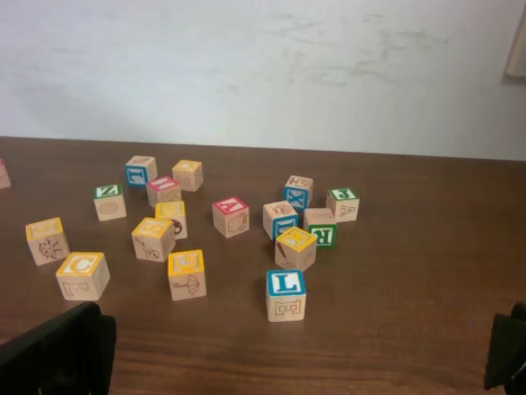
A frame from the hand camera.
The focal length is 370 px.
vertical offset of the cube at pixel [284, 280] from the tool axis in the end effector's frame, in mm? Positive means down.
127

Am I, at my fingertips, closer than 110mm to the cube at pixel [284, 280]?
no

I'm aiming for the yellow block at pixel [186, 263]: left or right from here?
left

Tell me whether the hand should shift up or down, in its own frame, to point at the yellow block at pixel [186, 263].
down

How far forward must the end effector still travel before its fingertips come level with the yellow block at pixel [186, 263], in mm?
196

